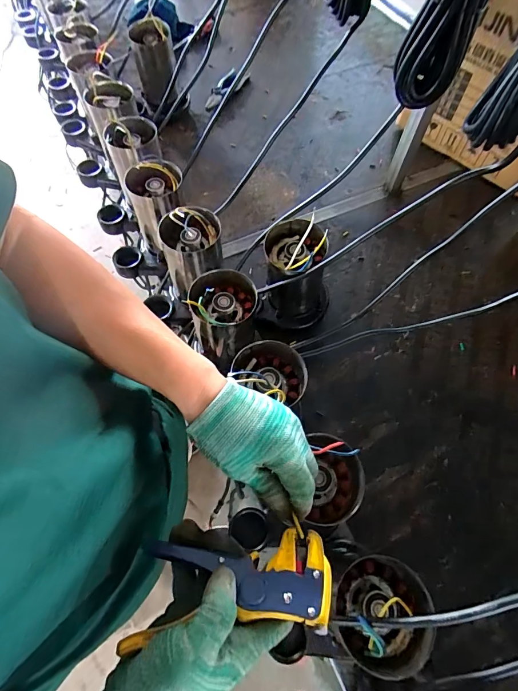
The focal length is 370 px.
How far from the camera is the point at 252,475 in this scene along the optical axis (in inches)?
12.94

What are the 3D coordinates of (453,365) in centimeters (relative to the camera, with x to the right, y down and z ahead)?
(34.1, 3.5, 64.1)

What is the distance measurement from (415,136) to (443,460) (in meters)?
0.639

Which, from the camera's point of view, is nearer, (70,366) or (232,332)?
(70,366)

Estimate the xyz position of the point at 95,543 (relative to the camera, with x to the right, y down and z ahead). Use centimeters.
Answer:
(-11.7, 14.1, 26.1)

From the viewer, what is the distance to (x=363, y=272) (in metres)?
0.744

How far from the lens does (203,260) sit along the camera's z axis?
54.4 centimetres

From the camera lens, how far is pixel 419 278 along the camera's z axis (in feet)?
2.413

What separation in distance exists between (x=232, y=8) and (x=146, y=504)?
1.477 meters

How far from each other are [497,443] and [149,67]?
3.283 feet

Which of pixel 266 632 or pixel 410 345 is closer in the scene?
pixel 266 632

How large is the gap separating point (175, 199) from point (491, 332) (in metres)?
0.594

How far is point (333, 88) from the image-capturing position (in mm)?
1021

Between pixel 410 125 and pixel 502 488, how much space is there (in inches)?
27.91

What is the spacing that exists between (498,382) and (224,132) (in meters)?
0.832

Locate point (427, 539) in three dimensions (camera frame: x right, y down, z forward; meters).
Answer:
(0.236, 0.270, 0.511)

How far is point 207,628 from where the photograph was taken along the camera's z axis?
0.834 ft

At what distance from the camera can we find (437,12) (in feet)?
1.168

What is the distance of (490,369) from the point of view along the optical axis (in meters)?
0.632

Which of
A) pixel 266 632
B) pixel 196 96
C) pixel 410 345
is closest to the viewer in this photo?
pixel 266 632

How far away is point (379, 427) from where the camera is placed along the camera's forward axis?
58.3 cm

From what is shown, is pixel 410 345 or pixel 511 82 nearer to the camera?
pixel 511 82

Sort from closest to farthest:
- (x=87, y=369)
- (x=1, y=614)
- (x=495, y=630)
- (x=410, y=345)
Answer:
1. (x=1, y=614)
2. (x=87, y=369)
3. (x=495, y=630)
4. (x=410, y=345)
